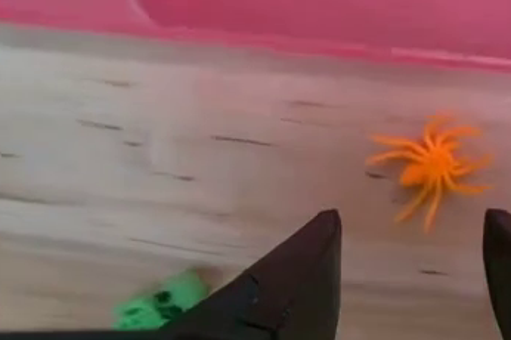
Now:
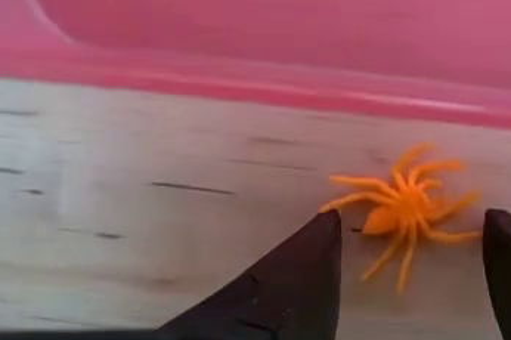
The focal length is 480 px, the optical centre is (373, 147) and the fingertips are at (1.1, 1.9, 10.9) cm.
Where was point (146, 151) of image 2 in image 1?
[219, 113]
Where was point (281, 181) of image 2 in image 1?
[331, 138]
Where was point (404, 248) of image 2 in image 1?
[431, 197]
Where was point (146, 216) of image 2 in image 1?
[221, 164]
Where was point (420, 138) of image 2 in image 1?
[443, 103]
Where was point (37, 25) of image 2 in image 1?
[129, 11]
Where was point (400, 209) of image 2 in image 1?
[429, 165]
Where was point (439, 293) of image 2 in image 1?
[460, 234]
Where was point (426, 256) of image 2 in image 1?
[449, 204]
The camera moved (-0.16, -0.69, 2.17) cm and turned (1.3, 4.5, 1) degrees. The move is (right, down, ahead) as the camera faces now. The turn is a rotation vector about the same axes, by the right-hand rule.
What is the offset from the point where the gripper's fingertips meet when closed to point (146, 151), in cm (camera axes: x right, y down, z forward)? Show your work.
Same point in image 1: (219, 113)
Lens distortion: small
Without the rotation = (219, 113) rotated by (-1.3, -4.5, -1) degrees = (176, 126)
Parallax in x = 176 - 146 = 30 px
Pixels from centre = 176 - 373 = -197 px
Depth = (focal length * move right - pixels from centre * move ahead) / parallax = (480 * (-0.16) - (-197) * 2.17) / 30 = (-76.8 - (-427.49)) / 30 = 350.69 / 30 = 11.7 cm
Right of the camera = (x - centre x) * depth / focal length = (146 - 373) * 11.7 / 480 = -5.5 cm
Down from the camera = (y - centre y) * depth / focal length = (151 - 147) * 11.7 / 480 = 0.1 cm
Offset = (right, down, depth) - fingertips = (-5.5, 0.1, 11.7) - (1.1, 1.9, 10.9) = (-6.6, -1.8, 0.8) cm
Between the fingers? no
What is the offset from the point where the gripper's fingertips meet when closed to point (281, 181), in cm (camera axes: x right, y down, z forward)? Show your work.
Same point in image 1: (331, 138)
Lens distortion: small
Without the rotation = (331, 138) rotated by (-1.3, -4.5, -1) degrees = (293, 150)
Parallax in y = 150 - 181 = -31 px
Pixels from centre = 150 - 147 = 3 px
Depth = (focal length * move down - pixels from centre * move ahead) / parallax = (480 * (-0.69) - 3 * 2.17) / (-31) = (-331.2 - 6.51) / (-31) = -337.71 / (-31) = 10.9 cm
Right of the camera = (x - centre x) * depth / focal length = (281 - 373) * 10.9 / 480 = -2.1 cm
Down from the camera = (y - centre y) * depth / focal length = (181 - 147) * 10.9 / 480 = 0.8 cm
Offset = (right, down, depth) - fingertips = (-2.1, 0.8, 10.9) - (1.1, 1.9, 10.9) = (-3.2, -1.1, 0.0) cm
Between the fingers? maybe
